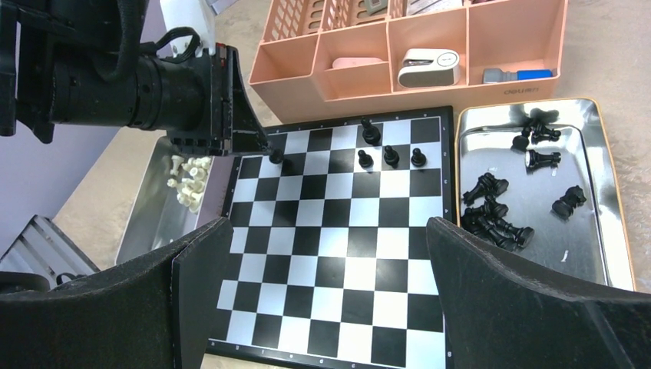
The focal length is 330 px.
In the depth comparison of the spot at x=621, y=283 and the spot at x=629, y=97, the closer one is the spot at x=621, y=283.
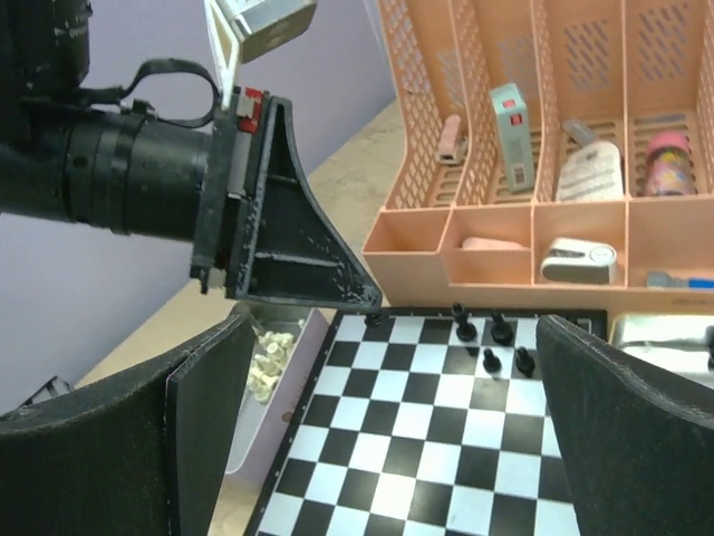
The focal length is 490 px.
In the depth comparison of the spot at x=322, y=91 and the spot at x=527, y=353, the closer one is the spot at x=527, y=353.
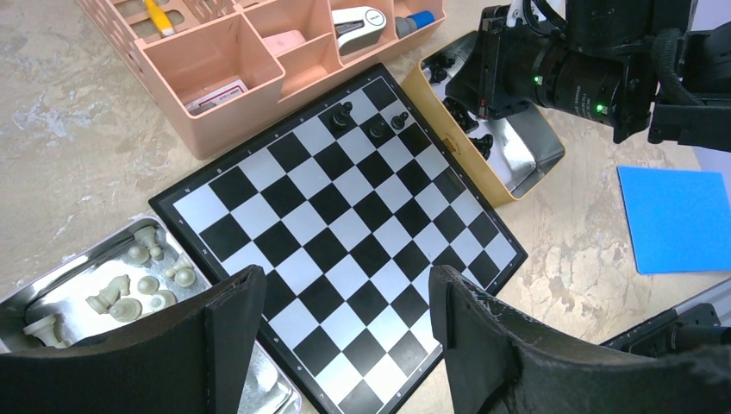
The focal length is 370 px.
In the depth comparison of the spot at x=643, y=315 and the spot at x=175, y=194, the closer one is the spot at x=175, y=194.
